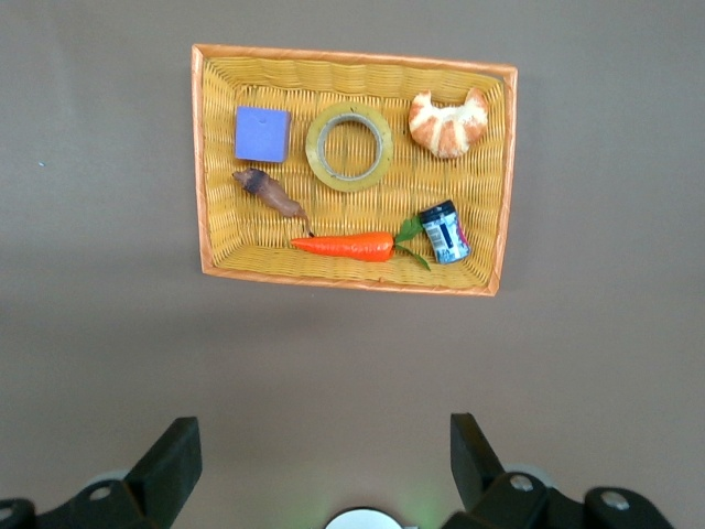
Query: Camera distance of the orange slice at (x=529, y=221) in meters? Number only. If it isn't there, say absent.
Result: absent
